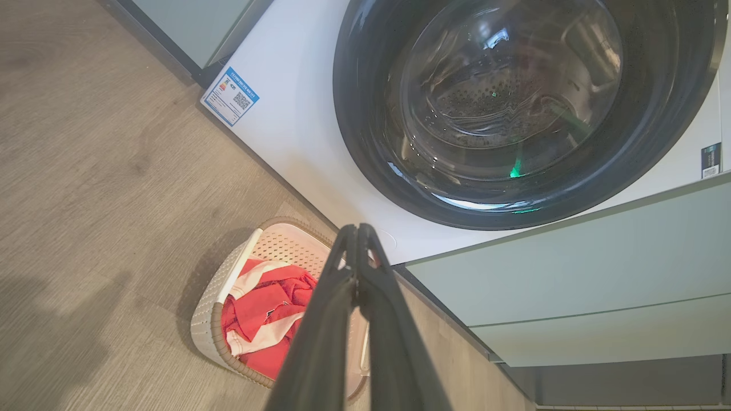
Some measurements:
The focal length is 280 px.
nearer item, pixel (493,74) vs pixel (494,389) = Pixel (493,74)
measured distance pixel (653,249) to pixel (439,317) = 26.3 inches
distance from pixel (546,370) to pixel (368,87) = 56.5 inches
depth reading for pixel (653,249) = 22.1 inches
which farther pixel (368,87) vs pixel (546,370) = Pixel (546,370)
